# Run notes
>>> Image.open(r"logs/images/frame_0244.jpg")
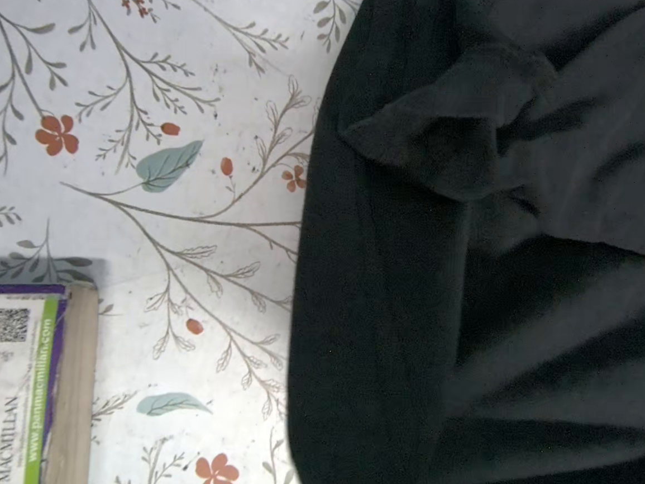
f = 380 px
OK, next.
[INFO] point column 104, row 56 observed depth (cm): 18
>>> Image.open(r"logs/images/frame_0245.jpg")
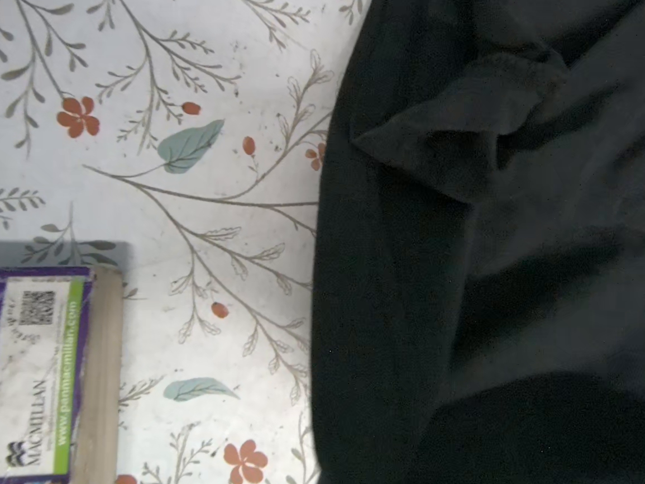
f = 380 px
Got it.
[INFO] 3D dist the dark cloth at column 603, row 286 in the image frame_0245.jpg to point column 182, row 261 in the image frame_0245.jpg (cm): 20
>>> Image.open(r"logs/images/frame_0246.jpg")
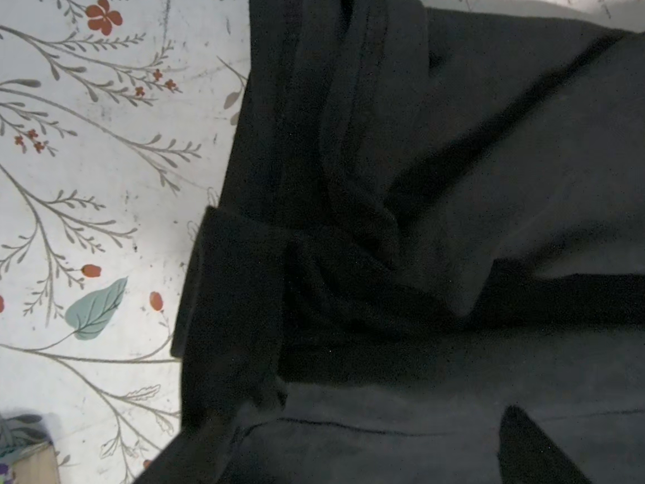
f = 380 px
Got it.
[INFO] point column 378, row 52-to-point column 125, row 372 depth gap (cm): 6
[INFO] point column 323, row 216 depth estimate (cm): 15
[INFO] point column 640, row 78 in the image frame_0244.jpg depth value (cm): 18
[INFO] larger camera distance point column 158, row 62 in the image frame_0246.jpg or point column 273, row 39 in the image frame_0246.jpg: point column 158, row 62 in the image frame_0246.jpg
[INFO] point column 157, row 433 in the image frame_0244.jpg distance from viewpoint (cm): 18
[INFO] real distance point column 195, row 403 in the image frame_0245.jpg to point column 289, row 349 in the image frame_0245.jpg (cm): 5
